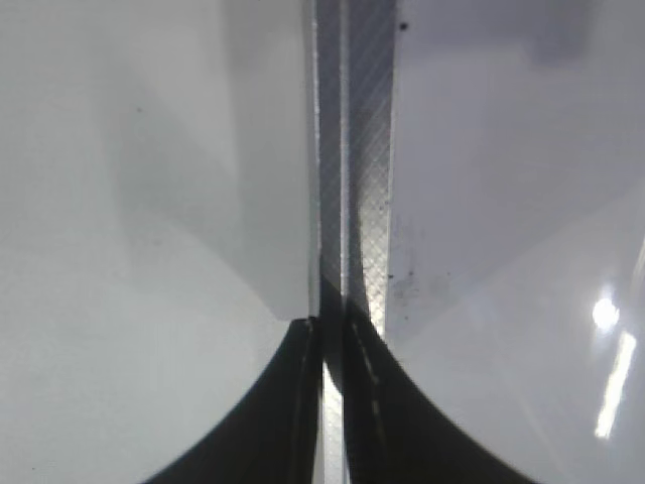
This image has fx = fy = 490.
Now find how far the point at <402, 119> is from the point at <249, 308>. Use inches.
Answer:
about 2.5 inches
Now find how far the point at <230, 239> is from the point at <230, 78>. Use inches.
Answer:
about 1.5 inches
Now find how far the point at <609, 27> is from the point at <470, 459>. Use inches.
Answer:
about 3.3 inches
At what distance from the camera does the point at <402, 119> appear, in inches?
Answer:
about 3.9 inches
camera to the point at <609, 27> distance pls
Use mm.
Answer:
about 97 millimetres
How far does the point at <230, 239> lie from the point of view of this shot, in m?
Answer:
about 0.119 metres
